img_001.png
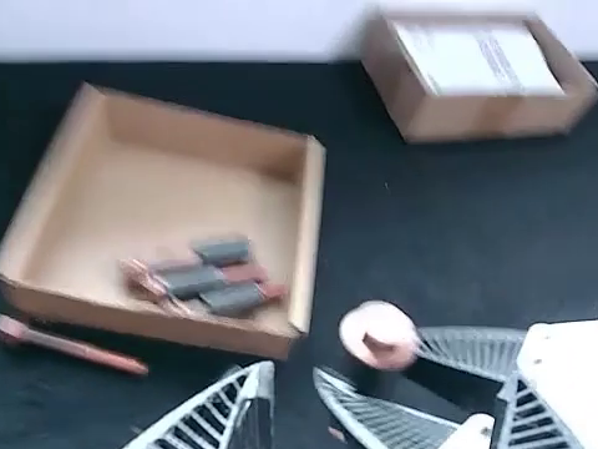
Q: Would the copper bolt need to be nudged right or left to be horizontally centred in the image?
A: right
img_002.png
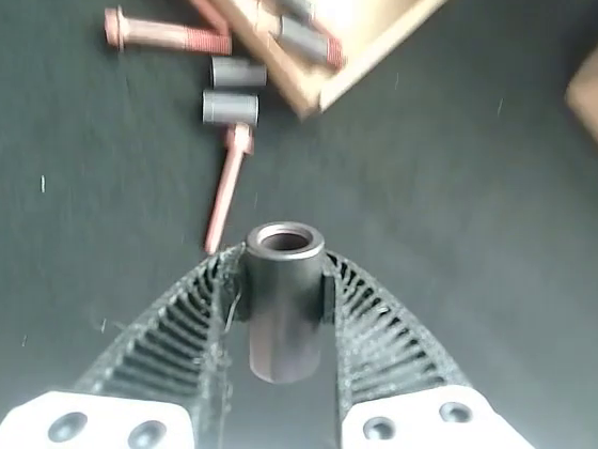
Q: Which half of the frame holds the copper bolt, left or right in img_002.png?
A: left
